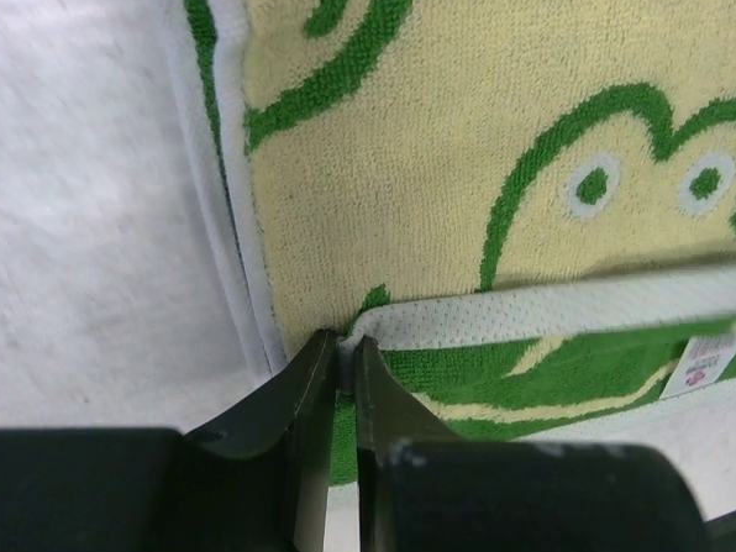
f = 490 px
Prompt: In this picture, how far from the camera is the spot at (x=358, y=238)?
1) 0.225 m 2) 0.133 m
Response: 2

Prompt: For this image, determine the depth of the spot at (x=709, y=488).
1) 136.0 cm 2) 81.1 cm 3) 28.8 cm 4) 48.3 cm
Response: 3

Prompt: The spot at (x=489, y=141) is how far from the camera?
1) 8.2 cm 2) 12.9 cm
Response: 2

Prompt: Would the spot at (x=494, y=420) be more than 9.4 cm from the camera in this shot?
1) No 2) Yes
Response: 2

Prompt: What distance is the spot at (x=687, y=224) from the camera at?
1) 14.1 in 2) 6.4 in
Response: 2

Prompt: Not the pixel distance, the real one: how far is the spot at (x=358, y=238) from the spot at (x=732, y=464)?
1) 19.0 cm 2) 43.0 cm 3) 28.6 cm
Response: 3

